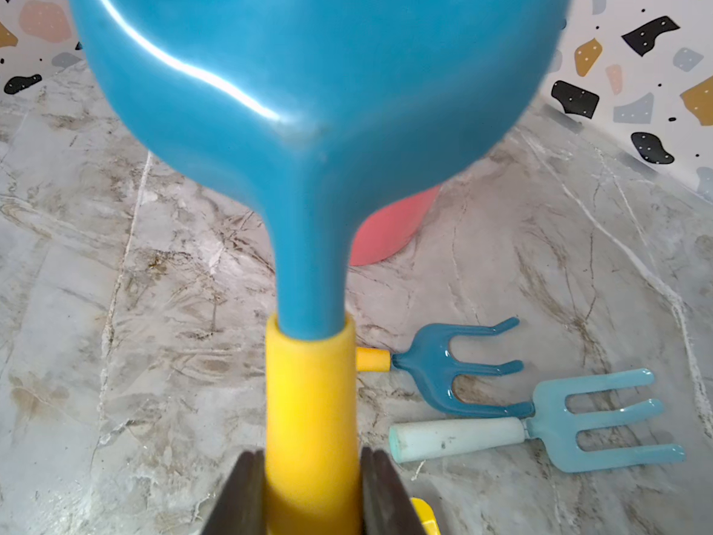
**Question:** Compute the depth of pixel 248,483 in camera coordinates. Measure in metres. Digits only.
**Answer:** 0.081

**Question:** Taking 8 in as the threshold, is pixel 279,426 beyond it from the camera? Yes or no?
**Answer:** No

